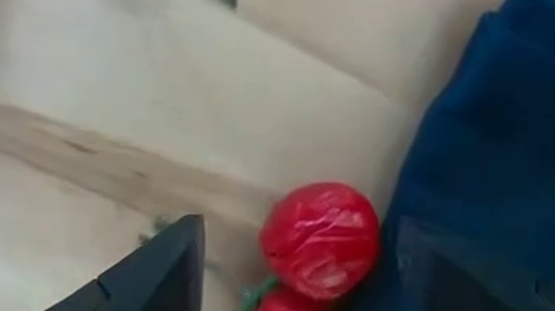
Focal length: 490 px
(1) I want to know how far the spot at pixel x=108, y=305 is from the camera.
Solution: 2.5in.
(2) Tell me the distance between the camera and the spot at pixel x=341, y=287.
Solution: 4.5in.
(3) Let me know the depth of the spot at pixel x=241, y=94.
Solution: 4.5in.
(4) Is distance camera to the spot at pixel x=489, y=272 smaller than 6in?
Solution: Yes.
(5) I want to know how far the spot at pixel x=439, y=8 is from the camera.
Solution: 4.3in.
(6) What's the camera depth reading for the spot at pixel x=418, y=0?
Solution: 4.3in.
